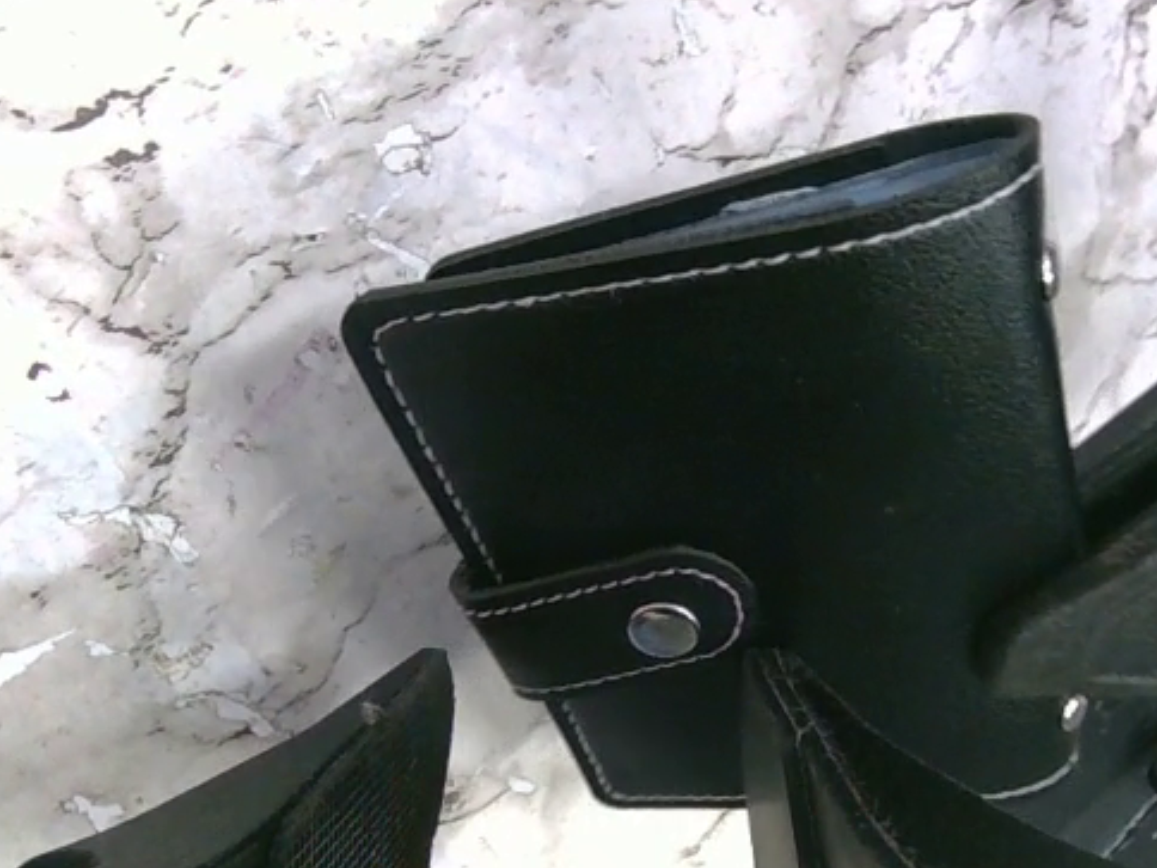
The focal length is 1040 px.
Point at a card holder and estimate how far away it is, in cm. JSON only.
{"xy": [715, 395], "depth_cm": 11.7}
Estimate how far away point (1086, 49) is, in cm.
24.8
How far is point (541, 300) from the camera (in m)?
0.110
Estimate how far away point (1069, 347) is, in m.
0.271
